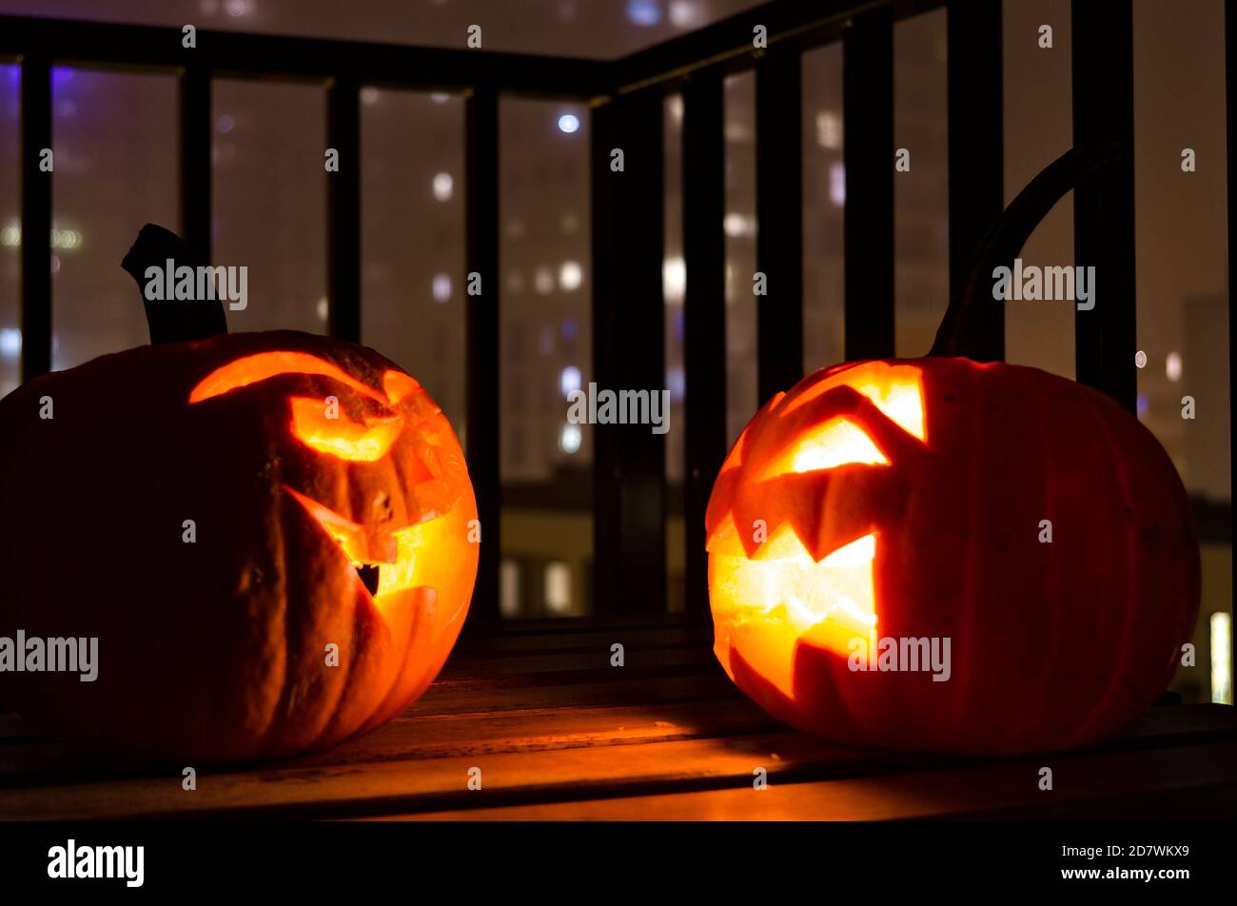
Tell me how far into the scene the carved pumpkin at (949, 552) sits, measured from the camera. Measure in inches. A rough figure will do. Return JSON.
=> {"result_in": 37}
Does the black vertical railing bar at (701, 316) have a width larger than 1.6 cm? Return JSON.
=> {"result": true}
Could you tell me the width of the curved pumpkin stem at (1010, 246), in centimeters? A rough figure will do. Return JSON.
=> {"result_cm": 2}
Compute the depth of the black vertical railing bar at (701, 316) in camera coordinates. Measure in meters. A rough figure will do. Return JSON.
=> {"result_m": 1.52}
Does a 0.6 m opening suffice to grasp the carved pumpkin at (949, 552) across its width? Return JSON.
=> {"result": true}
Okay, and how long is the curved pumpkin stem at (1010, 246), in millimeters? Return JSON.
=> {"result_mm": 154}
